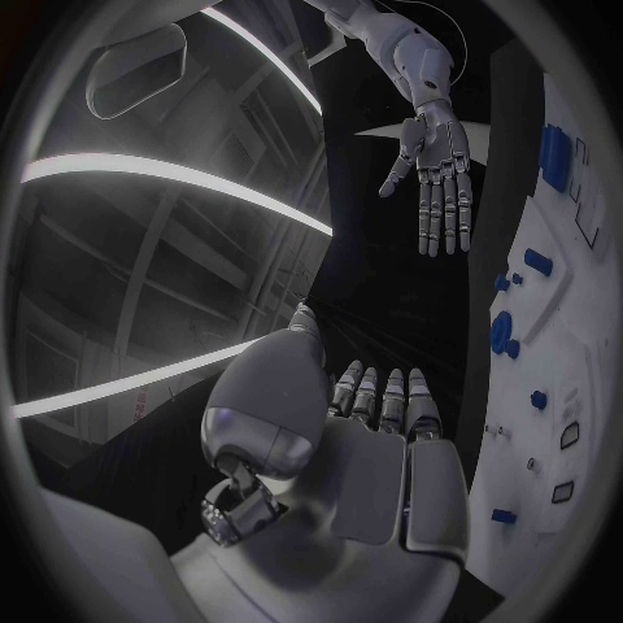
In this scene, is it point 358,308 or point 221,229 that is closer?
point 358,308

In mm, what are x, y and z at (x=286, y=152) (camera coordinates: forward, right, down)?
(2261, -424, -1925)

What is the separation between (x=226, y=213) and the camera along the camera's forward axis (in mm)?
2135

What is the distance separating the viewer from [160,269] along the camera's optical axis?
165.3cm

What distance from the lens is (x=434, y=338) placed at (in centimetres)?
100.6

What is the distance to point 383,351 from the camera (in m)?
1.098

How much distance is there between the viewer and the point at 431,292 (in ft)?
3.485

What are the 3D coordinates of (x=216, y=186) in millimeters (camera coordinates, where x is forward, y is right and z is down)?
(1199, -813, -828)

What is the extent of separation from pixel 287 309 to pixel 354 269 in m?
1.949

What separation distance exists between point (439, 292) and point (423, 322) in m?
0.199

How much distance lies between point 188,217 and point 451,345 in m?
2.813

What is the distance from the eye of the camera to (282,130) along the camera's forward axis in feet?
7.182

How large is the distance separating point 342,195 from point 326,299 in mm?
734

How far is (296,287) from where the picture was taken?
3246mm

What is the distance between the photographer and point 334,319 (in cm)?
141.2

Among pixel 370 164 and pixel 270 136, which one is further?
pixel 270 136

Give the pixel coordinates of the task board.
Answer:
(544, 345)

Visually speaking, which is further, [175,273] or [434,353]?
[175,273]
